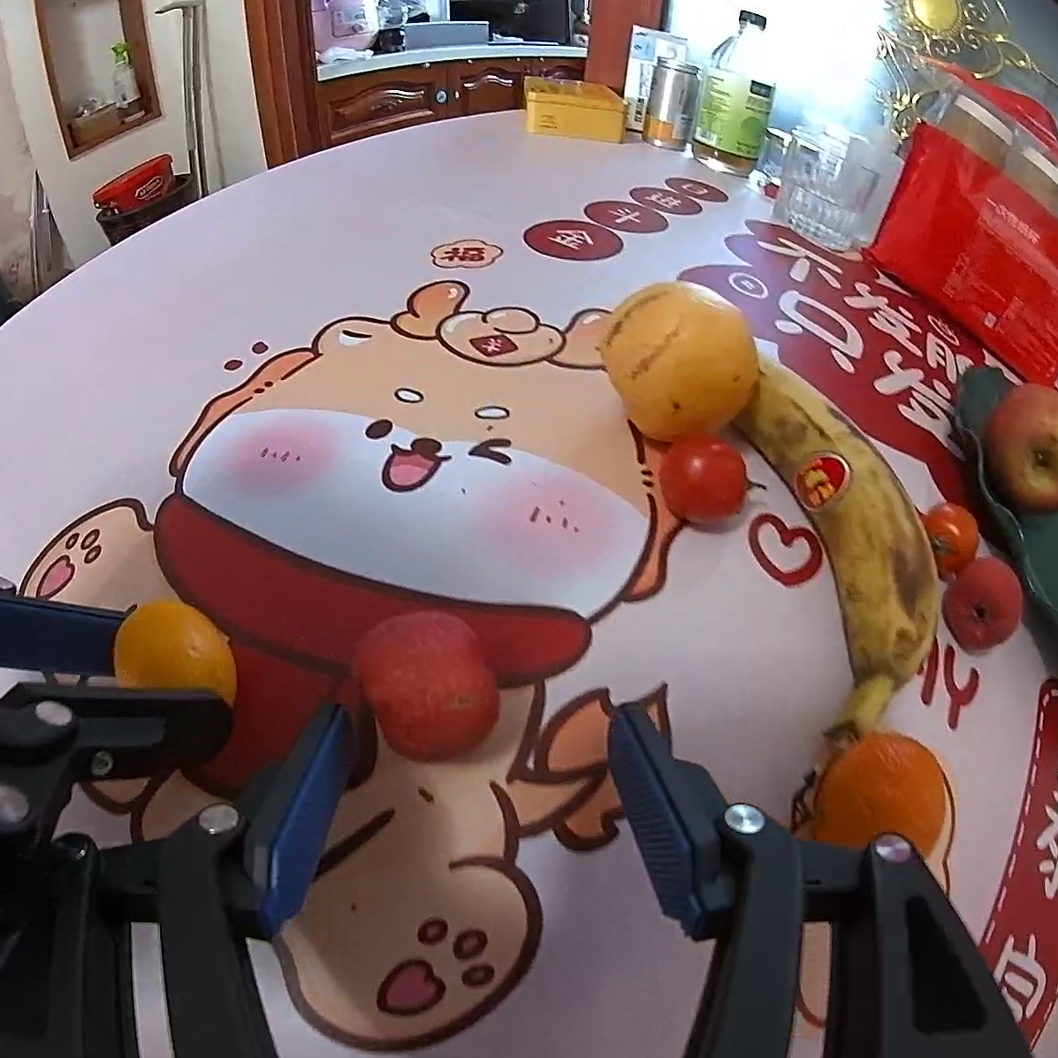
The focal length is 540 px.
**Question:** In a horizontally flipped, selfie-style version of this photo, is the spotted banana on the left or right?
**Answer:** Left

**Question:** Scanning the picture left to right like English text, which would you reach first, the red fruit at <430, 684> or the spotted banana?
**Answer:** The red fruit

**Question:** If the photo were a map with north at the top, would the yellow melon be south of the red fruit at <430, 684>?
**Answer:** No

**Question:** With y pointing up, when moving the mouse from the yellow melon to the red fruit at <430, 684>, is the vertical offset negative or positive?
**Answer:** Negative

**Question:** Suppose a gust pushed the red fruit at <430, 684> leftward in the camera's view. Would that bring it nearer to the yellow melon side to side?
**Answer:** No

